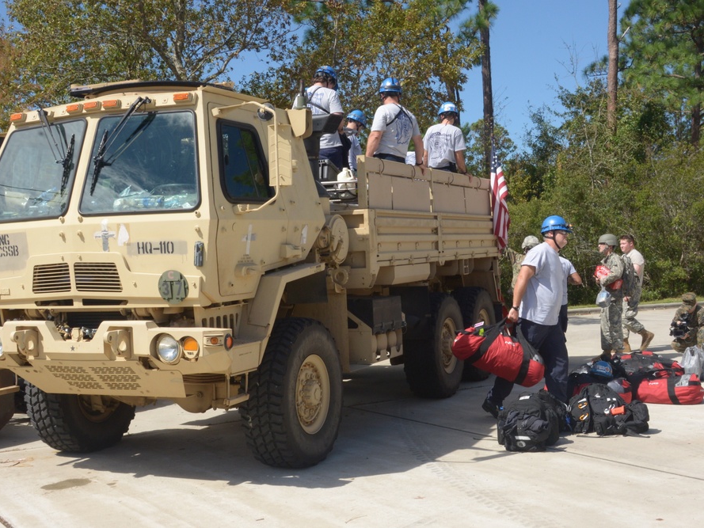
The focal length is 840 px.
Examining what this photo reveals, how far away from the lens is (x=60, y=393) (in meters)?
6.17

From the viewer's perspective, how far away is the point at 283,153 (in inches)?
233

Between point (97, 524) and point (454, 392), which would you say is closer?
point (97, 524)

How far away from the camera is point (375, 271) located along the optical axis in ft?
23.6

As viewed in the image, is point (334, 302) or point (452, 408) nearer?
point (334, 302)

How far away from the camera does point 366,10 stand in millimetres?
16388

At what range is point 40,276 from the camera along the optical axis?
19.1 feet

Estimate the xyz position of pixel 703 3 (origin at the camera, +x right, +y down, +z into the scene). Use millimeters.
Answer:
(10909, -8084, 25986)

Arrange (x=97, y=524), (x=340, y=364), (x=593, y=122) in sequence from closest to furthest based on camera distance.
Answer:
(x=97, y=524)
(x=340, y=364)
(x=593, y=122)

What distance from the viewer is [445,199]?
9210 millimetres

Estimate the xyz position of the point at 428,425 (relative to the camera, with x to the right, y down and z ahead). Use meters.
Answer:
(0.70, 1.49, 7.76)

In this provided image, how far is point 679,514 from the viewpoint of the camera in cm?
501

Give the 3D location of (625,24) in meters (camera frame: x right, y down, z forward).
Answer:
(8.98, -7.86, 27.49)

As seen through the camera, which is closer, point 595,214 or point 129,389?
point 129,389

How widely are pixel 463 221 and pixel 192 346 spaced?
5076mm

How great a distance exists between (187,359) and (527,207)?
18.5m

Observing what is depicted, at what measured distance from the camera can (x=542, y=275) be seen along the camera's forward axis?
7503 millimetres

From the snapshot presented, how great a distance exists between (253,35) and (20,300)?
9988 mm

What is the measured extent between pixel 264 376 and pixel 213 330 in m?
0.78

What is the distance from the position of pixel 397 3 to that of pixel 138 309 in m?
11.6

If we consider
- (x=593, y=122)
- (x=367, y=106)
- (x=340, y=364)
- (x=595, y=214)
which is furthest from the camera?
(x=593, y=122)

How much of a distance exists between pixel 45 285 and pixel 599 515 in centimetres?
390

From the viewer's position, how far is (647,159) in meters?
25.5
